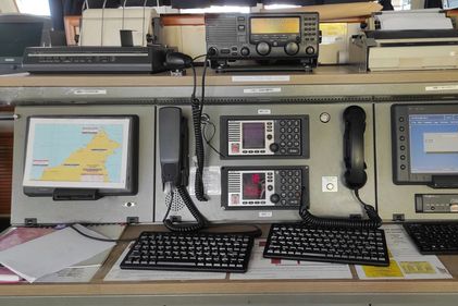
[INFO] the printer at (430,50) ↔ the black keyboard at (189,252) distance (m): 0.75
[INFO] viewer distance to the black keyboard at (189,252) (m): 1.33
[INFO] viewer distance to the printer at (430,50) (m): 1.44
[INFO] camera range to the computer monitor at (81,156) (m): 1.51
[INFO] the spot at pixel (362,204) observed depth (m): 1.53
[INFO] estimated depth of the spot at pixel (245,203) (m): 1.54
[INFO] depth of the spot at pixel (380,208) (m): 1.53
